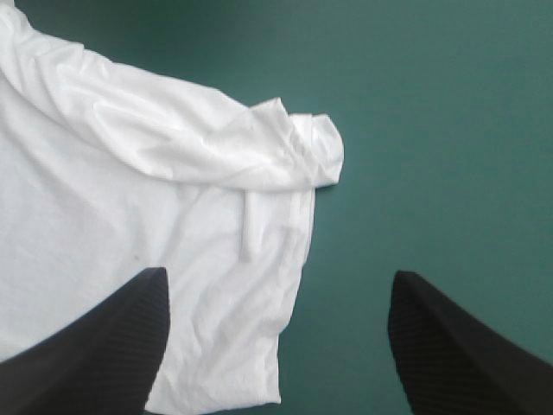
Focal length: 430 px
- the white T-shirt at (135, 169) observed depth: 15 in
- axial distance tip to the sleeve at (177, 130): 12 in
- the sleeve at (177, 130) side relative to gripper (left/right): Left
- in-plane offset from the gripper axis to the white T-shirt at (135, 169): Left 5 in; down 2 in
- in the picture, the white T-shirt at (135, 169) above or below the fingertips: Above
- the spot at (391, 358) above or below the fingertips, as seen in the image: Below
